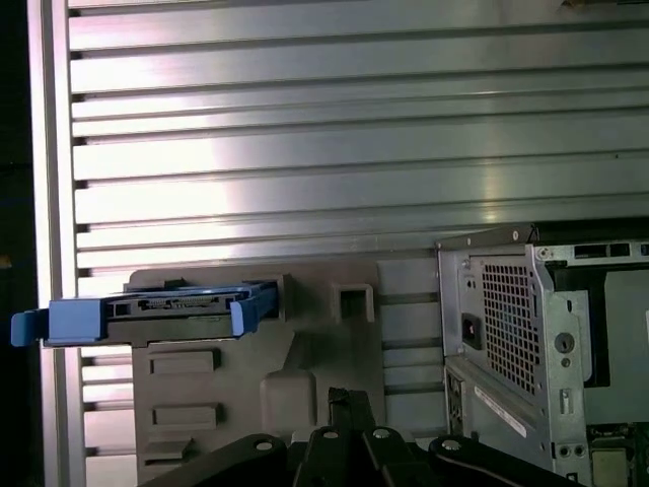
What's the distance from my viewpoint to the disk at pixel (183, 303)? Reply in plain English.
Approximately 20.4cm.
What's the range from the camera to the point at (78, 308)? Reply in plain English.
The depth is 19.8cm.
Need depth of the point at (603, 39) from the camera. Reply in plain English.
Estimated at 36.3cm.
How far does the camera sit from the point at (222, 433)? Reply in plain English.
It's roughly 34.5cm from the lens.
